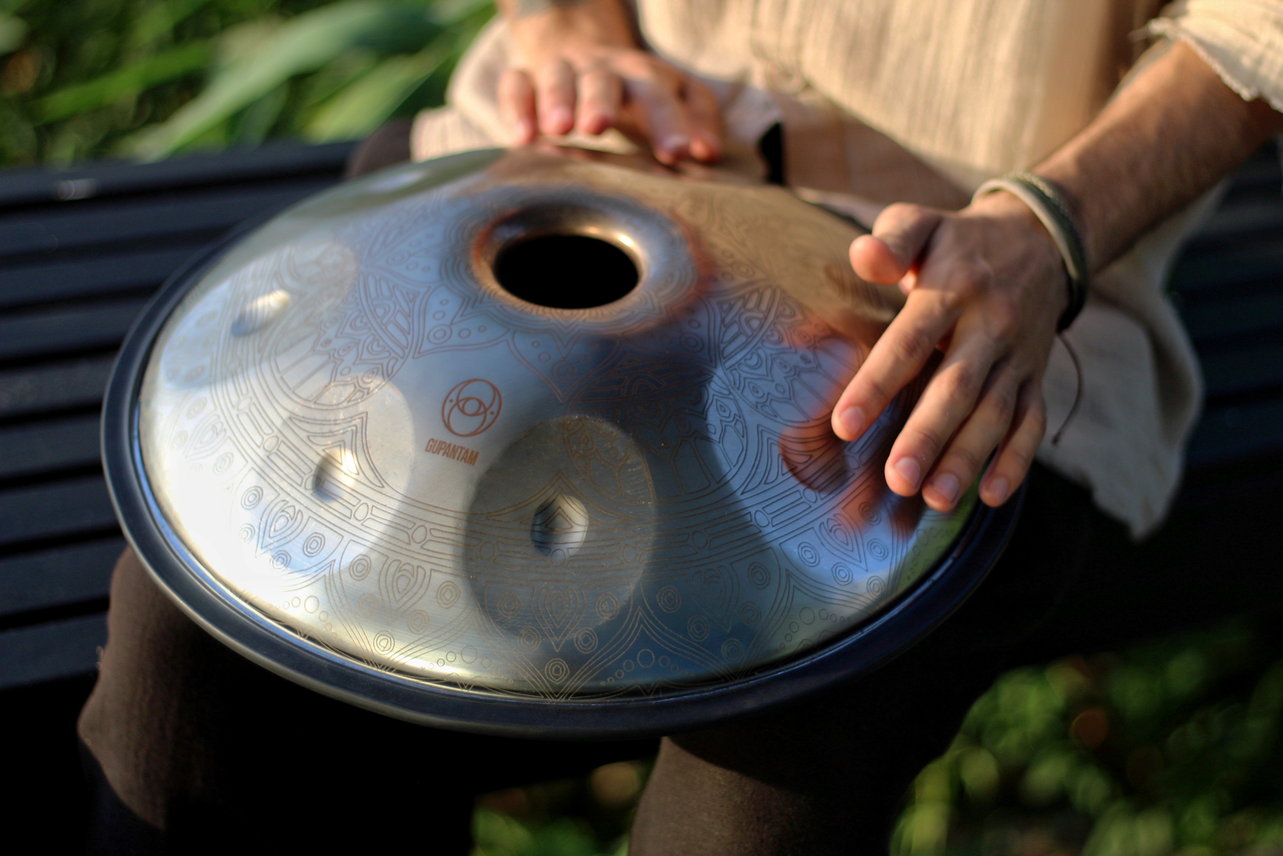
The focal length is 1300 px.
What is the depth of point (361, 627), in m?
0.726
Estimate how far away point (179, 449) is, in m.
0.801
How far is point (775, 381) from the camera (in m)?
0.790
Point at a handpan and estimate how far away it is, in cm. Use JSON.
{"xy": [534, 451], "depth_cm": 75.0}
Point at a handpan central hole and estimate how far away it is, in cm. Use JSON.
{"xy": [566, 271], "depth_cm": 89.5}
